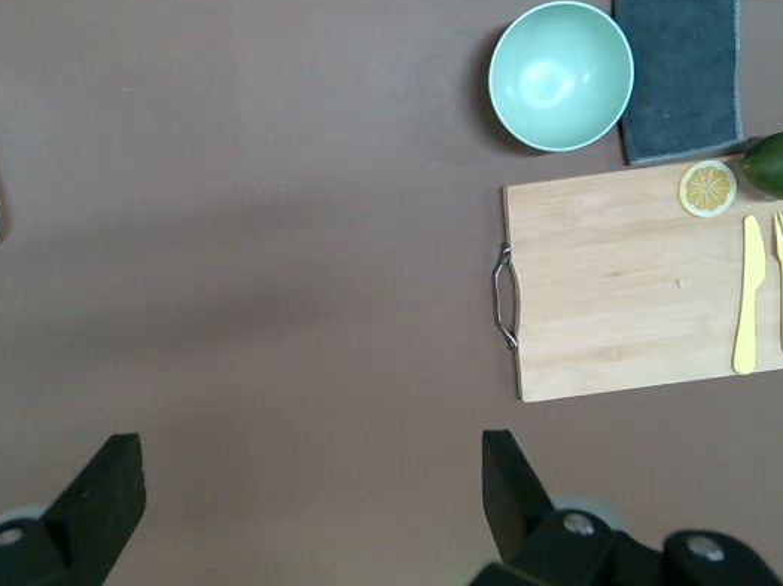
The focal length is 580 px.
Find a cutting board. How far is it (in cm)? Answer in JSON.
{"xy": [627, 280], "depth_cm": 59.9}
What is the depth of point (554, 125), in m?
0.56
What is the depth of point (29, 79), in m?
0.56
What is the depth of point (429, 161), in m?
0.58
